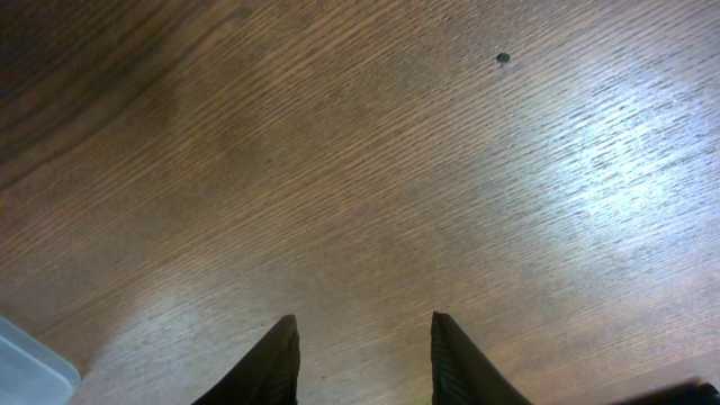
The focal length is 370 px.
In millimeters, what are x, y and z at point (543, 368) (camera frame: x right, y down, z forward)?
(117, 104, 226)

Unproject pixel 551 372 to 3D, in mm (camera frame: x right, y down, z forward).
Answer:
(122, 108, 227)

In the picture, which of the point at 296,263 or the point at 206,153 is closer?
the point at 206,153

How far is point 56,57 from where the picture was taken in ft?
0.505

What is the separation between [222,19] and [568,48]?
13.9 cm

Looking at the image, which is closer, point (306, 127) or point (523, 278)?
point (306, 127)

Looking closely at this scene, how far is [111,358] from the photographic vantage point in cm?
23.7

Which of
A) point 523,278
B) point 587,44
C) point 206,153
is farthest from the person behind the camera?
point 523,278

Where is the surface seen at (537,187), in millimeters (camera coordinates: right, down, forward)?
(85, -7, 172)

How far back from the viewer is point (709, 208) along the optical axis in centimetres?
17.3

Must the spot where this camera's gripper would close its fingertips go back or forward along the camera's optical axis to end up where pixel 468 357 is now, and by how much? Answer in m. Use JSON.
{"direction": "back", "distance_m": 0.025}

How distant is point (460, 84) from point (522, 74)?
1.00 inches

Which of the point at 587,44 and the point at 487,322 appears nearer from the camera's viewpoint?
the point at 587,44

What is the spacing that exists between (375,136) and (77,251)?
0.175m

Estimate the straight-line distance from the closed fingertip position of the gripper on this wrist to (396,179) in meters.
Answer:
0.092

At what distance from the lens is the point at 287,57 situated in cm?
15.0

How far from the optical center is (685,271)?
0.623 feet

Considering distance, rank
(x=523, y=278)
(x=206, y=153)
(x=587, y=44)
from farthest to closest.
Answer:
(x=523, y=278), (x=206, y=153), (x=587, y=44)

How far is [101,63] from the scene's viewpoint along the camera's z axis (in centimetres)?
15.4

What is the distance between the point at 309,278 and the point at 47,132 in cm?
14.4

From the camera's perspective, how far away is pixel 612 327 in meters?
0.209

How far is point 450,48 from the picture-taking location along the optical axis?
0.147 metres

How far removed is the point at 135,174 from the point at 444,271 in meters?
0.164

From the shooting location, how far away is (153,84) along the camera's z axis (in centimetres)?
15.7

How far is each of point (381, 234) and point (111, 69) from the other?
142 millimetres

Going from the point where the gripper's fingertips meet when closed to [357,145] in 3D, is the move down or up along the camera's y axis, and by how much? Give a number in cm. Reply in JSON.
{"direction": "up", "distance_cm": 6.0}

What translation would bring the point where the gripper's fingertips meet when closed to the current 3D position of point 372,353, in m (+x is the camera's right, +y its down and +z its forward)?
(0.010, 0.059, 0.130)
